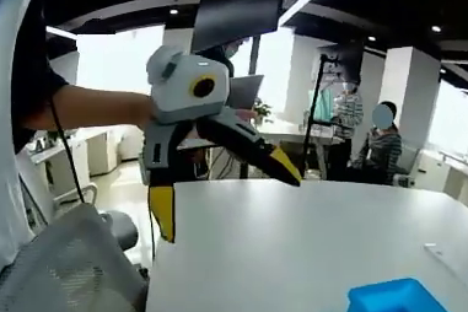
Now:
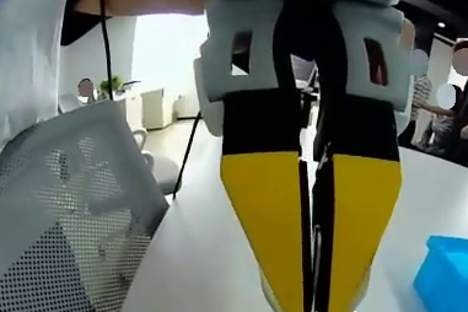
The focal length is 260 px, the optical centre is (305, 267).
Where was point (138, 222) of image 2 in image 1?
[128, 303]
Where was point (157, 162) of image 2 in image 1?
[114, 220]
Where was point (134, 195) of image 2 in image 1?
[118, 279]
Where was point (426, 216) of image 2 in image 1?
[356, 256]
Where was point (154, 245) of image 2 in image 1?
out of view
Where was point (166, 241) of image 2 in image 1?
out of view
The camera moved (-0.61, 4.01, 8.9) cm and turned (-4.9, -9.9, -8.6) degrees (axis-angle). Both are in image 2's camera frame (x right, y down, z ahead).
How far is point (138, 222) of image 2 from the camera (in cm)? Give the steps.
Same point in image 1: (128, 303)
Lens distortion: too large to triangulate
Depth ≈ 24.2 cm
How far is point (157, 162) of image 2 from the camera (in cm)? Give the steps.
Same point in image 1: (114, 220)
Lens distortion: too large to triangulate
Depth ≈ 100.4 cm
